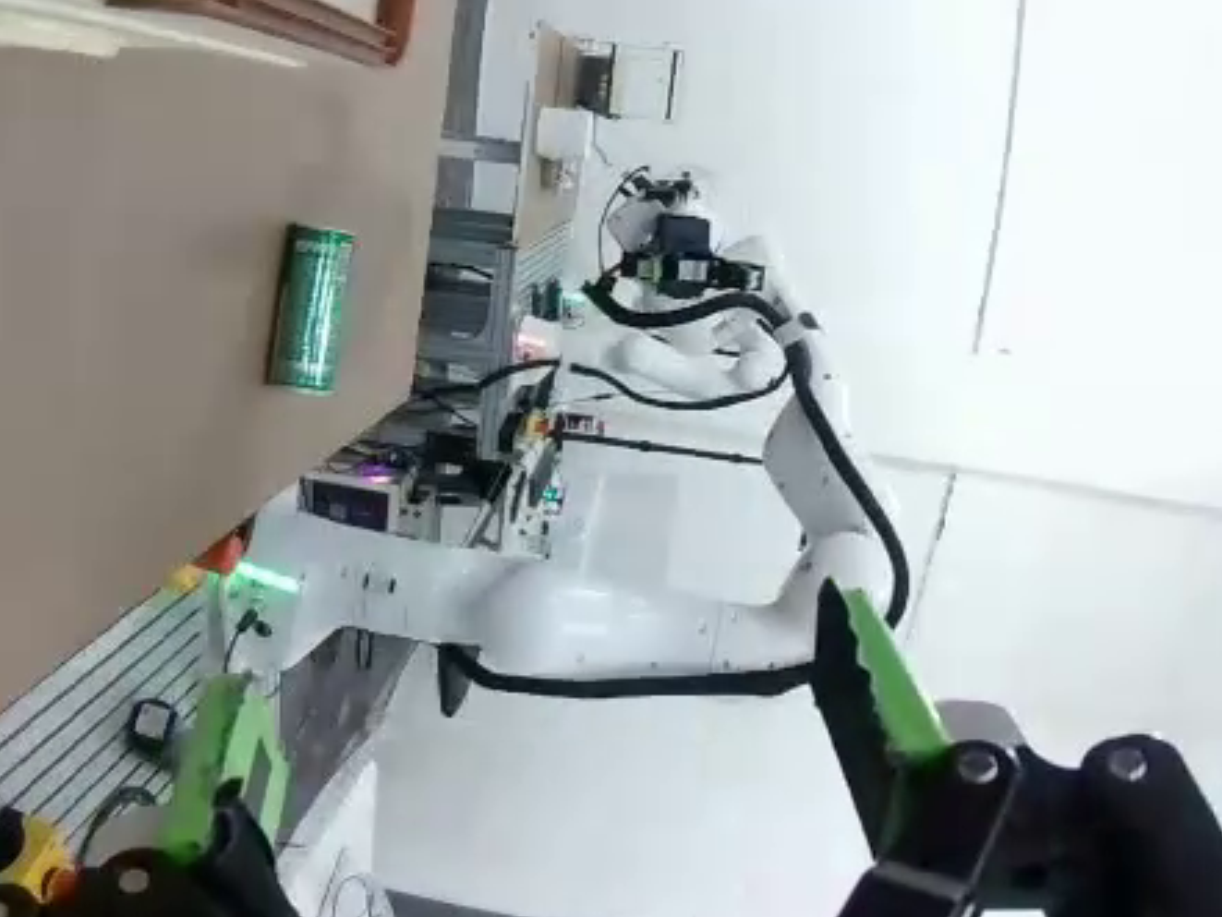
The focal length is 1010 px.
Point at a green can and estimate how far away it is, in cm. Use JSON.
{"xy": [317, 253], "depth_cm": 76.9}
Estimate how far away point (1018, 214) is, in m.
3.81
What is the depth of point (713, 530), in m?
3.86
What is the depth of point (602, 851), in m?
3.75
